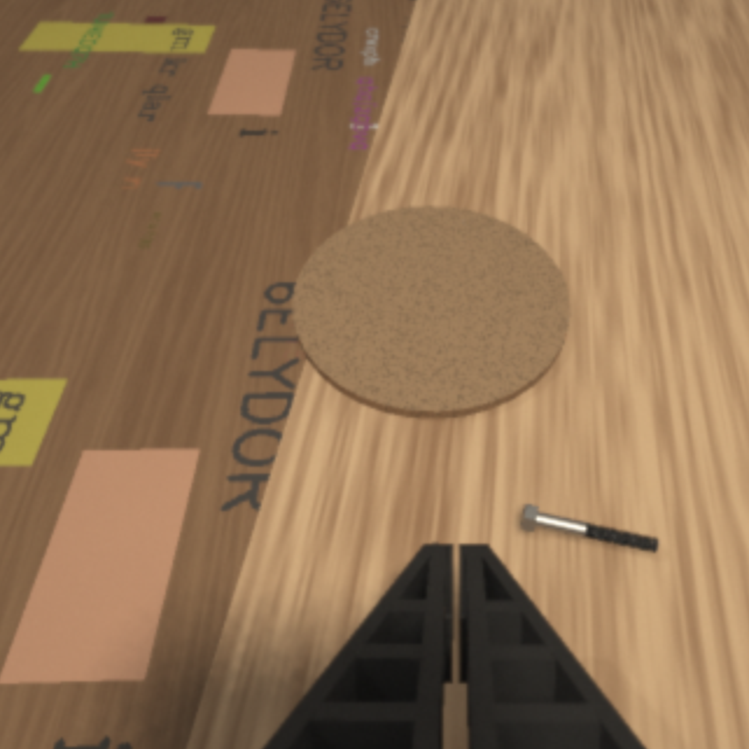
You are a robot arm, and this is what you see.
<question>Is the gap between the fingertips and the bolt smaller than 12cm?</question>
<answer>yes</answer>
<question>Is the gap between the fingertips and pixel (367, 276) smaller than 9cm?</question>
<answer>no</answer>
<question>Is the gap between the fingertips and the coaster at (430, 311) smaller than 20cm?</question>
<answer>yes</answer>
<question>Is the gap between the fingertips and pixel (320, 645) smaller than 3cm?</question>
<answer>no</answer>
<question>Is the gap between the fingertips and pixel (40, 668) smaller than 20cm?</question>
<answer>yes</answer>
